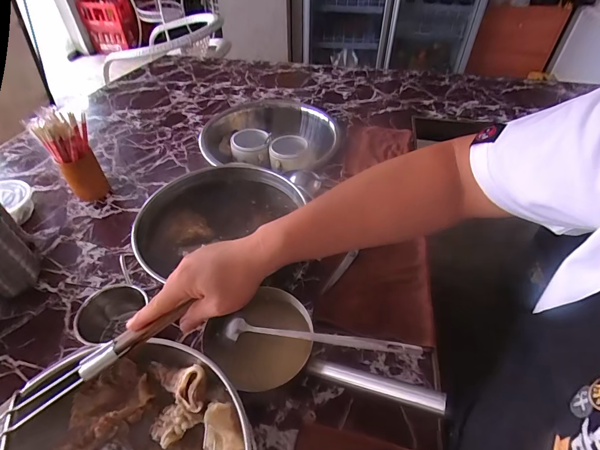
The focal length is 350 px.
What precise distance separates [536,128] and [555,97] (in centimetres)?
158.0

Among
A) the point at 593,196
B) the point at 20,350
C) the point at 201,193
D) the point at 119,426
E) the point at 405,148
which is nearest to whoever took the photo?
the point at 593,196

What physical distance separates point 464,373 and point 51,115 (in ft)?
3.35

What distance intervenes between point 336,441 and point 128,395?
0.33m

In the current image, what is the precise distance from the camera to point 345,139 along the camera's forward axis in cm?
115.2

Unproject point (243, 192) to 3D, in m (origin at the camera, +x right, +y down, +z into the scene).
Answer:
(-0.136, -0.078, 0.843)

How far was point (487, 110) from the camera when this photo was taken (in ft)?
4.21

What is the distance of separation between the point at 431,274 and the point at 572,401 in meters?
0.40

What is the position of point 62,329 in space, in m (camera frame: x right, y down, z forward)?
(-0.452, 0.198, 0.665)

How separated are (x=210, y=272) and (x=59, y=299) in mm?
548

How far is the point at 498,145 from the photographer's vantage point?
31.2 centimetres

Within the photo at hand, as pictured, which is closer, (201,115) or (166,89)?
(201,115)

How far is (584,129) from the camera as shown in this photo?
247 mm

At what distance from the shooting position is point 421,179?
36.1cm

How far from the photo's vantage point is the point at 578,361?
243mm

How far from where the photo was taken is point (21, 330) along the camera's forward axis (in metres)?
0.67

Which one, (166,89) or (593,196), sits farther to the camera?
(166,89)

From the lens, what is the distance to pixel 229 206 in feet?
2.66

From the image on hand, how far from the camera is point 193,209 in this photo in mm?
792

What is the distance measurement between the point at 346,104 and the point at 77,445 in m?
1.18

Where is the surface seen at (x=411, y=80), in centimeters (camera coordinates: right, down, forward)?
(46.0, -59.7, 144.5)

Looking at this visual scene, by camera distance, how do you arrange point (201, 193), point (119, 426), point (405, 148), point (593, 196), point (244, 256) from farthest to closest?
point (405, 148) → point (201, 193) → point (119, 426) → point (244, 256) → point (593, 196)

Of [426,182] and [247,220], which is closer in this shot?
[426,182]
